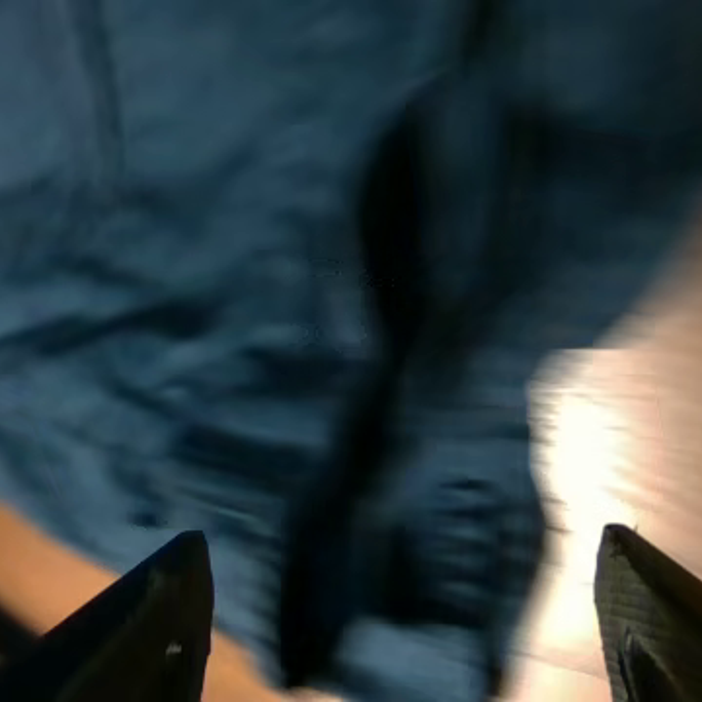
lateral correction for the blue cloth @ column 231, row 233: 4.8 centimetres to the left
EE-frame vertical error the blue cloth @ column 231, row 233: 2.6 centimetres up
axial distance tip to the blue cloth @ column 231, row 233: 10.4 centimetres
